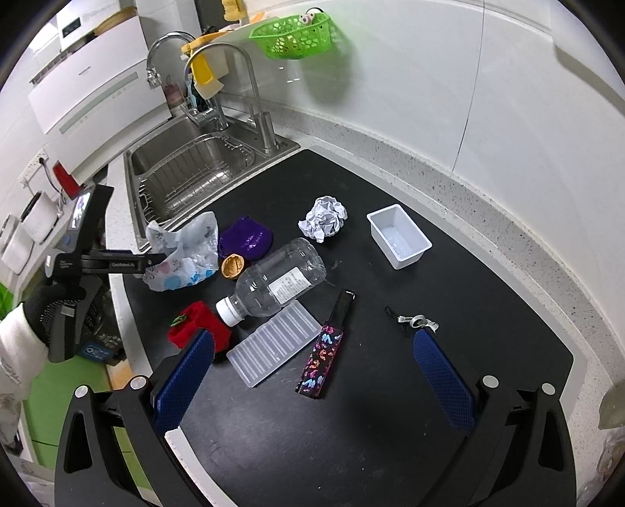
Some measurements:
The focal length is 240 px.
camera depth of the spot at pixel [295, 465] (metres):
0.18
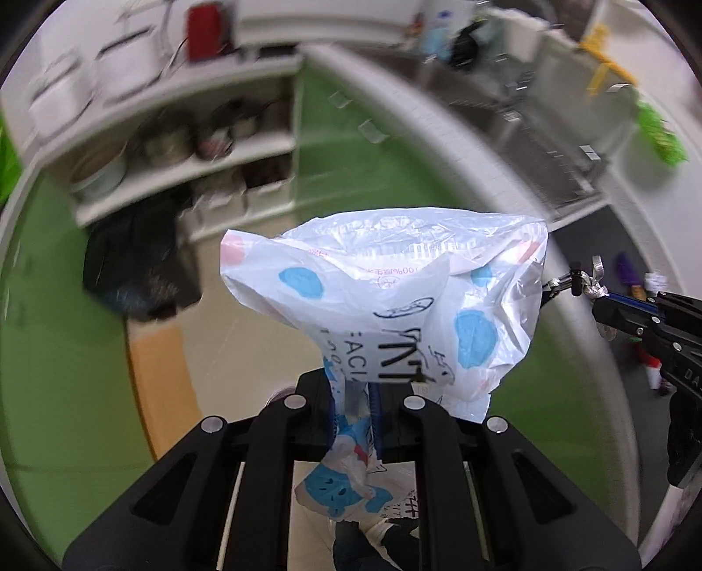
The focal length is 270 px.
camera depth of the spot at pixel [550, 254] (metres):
0.24
